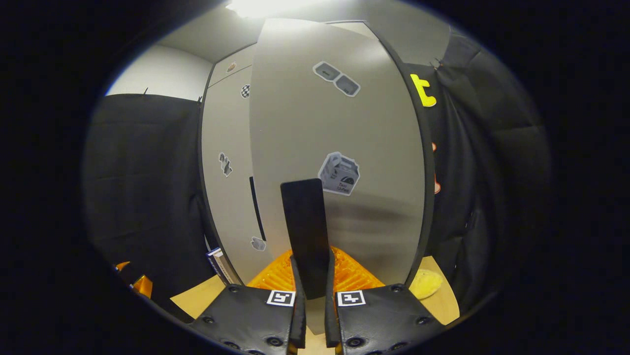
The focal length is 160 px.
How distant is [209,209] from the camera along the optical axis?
198 millimetres

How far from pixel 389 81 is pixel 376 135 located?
0.083m

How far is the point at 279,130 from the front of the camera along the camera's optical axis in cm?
14.1

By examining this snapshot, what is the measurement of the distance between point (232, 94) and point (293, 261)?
0.808 feet

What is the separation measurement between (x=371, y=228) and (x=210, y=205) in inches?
8.70

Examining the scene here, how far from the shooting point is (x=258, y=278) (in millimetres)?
85

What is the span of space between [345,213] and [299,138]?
93 mm

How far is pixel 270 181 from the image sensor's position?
143 mm

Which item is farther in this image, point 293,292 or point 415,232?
point 415,232

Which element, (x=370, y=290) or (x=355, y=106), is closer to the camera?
(x=370, y=290)

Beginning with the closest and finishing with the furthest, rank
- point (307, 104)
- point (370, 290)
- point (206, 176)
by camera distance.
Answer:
point (370, 290), point (307, 104), point (206, 176)

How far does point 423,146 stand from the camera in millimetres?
142

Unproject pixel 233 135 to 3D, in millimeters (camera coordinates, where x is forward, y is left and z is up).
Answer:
(177, 105, 67)

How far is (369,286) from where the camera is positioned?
77mm

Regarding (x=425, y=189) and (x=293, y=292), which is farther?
(x=425, y=189)

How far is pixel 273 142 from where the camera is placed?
0.141 m

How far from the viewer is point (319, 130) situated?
0.142 m

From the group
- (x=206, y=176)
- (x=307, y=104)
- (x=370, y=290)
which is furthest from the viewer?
(x=206, y=176)

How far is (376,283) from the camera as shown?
7.9cm

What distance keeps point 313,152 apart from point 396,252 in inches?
6.25

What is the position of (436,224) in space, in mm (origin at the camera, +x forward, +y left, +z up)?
(623, -632, -253)

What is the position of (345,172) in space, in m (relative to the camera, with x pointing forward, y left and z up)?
(0.147, -0.028, 0.009)

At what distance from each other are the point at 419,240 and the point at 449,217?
76.5cm
